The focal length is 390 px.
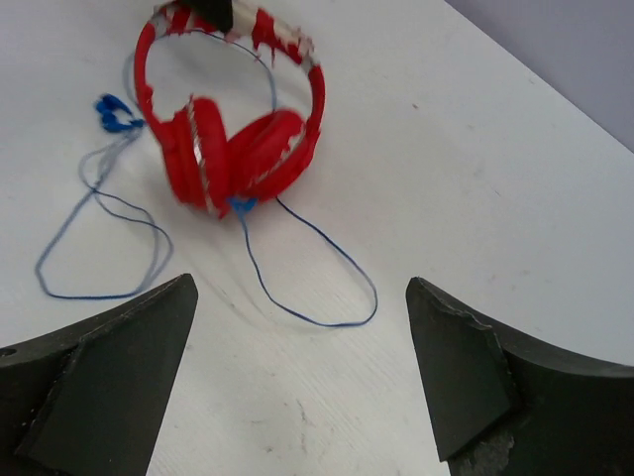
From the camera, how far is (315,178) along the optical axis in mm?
403

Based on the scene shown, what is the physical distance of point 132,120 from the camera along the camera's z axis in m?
0.391

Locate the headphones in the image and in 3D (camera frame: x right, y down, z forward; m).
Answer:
(233, 139), at (-0.066, -0.083, 0.306)

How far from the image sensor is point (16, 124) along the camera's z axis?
368 mm

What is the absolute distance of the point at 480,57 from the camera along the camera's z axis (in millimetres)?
545

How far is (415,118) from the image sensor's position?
18.41 inches

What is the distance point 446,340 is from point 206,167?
8.96 inches

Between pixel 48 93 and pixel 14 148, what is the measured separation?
0.072m

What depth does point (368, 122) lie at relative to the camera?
0.451 m

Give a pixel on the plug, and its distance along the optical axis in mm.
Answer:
[114,111], 391 mm

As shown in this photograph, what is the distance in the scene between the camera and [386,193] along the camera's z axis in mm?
410

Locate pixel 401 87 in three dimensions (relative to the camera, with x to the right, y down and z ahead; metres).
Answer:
(0.106, -0.197, 0.487)

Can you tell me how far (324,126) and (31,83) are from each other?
0.305m

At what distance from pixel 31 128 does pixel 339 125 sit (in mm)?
310

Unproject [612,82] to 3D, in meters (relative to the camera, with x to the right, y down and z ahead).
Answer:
(0.388, -0.211, 0.504)

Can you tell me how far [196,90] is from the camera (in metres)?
0.426

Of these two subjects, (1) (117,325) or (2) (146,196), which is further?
(2) (146,196)

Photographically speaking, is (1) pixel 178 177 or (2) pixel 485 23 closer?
(1) pixel 178 177

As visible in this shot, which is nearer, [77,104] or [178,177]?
[178,177]
